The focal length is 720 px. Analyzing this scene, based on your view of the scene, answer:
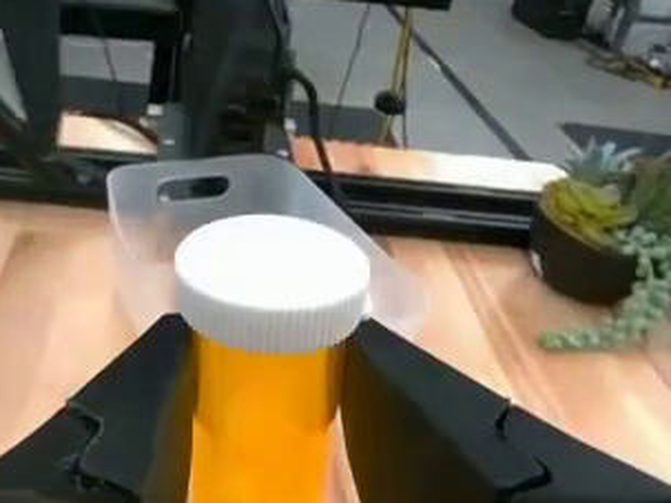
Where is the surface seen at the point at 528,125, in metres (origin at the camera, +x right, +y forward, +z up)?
(0.841, 3.400, 0.571)

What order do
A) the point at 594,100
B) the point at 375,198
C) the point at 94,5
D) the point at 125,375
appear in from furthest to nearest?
the point at 594,100 > the point at 94,5 > the point at 375,198 > the point at 125,375

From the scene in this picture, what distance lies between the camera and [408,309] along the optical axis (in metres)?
0.40

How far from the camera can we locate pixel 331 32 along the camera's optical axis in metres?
3.27

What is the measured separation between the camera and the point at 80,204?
1.845ft

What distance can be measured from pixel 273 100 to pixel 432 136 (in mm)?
2615

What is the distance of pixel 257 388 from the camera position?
0.312ft

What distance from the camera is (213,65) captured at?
172mm

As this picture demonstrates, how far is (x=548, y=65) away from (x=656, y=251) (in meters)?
3.96

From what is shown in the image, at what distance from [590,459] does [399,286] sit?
1.140ft

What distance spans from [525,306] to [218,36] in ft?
1.48

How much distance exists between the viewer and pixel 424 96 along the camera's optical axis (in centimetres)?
348.8

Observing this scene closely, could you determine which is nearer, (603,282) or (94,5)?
(603,282)

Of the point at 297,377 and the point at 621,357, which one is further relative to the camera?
the point at 621,357

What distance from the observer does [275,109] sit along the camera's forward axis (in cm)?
55.0

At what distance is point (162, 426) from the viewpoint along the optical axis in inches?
2.74

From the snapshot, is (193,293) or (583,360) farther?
(583,360)

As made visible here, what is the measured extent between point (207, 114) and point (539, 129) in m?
3.36

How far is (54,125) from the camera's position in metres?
0.17

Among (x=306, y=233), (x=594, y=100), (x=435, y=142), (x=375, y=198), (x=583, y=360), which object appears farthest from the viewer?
(x=594, y=100)

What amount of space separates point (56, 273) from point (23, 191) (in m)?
0.11

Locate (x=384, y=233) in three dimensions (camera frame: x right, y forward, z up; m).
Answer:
(0.038, 0.628, 0.016)

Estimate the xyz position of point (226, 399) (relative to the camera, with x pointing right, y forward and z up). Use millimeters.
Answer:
(-15, 96, -20)
